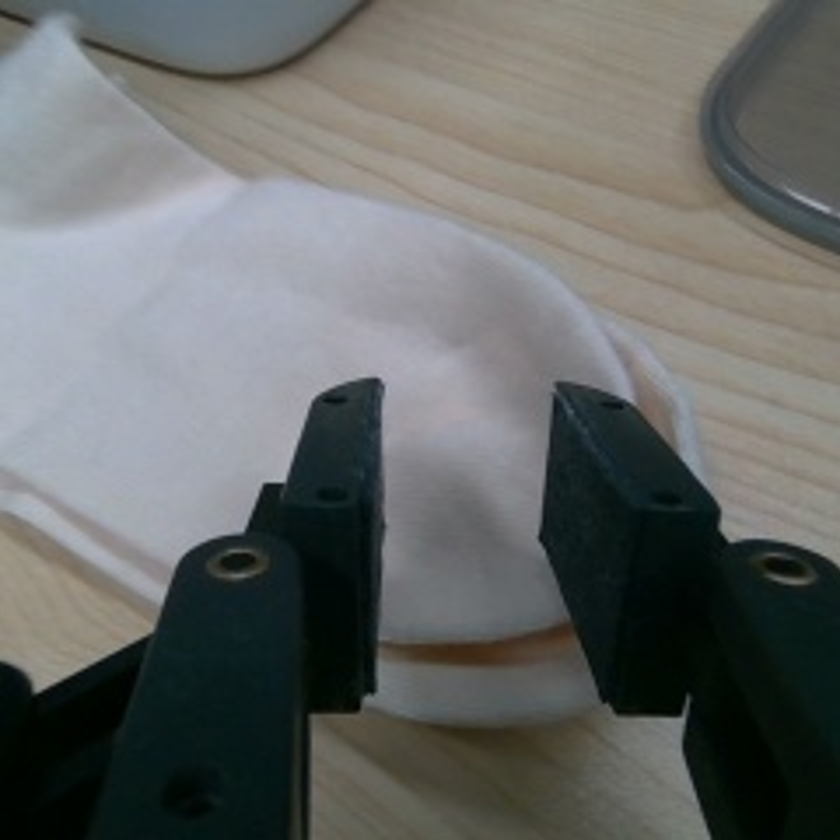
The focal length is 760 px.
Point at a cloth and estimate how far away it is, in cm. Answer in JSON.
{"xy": [64, 309], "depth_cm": 14.7}
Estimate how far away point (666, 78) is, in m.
0.189
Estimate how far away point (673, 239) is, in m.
0.159
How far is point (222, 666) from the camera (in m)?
0.056
